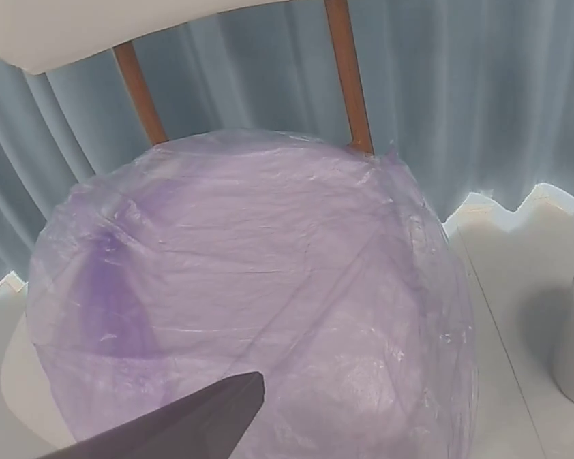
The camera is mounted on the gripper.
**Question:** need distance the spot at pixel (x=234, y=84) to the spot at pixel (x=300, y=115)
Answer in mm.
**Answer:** Best guess: 146 mm.

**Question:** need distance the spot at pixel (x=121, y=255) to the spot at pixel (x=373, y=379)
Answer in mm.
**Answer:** Best guess: 247 mm.

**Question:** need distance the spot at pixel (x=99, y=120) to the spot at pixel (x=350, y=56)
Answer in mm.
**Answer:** Best guess: 557 mm.

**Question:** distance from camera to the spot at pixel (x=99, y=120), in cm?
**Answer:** The depth is 71.7 cm.

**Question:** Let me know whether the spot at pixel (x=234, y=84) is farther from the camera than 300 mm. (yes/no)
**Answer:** Yes.

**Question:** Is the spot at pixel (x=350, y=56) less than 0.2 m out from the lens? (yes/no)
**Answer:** No.

